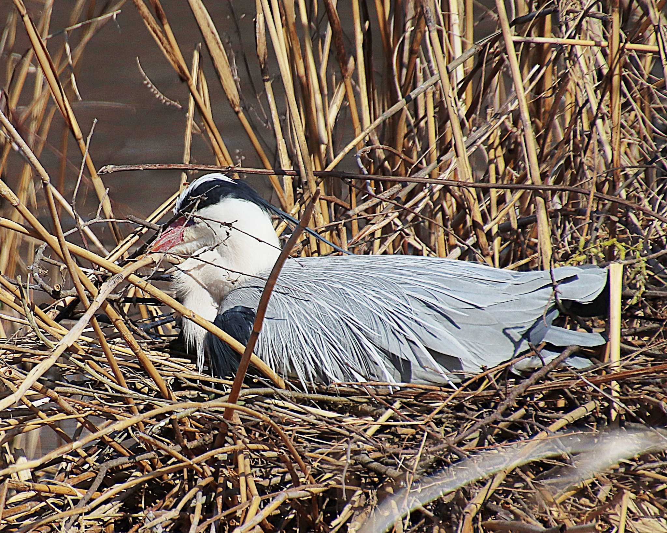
Question: Is it the surface at <584, 277> or the broken reed stalk located at <265, 302> that's farther from the camera? Answer in JSON.
Answer: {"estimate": "surface at <584, 277>"}

Question: how far away is the bamboo-like stalk located at <614, 324> from the camera in this shot
Use meters. Answer in JSON.
Answer: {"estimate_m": 1.50}

Question: How far is the bamboo-like stalk located at <614, 324> located from the broken reed stalk located at <265, 302>, in meters? Answer in JSON.
Answer: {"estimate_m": 0.52}

Question: Depth to the surface at <453, 323>, please. Use meters. Answer in JSON.
Answer: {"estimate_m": 1.64}

Question: Depth of the surface at <295, 307> from the viewer, in meters? Answer in JSON.
Answer: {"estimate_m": 1.70}

Question: What distance separates the surface at <664, 354> from the camera, in meters? Answer in JSON.
Answer: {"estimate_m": 1.49}

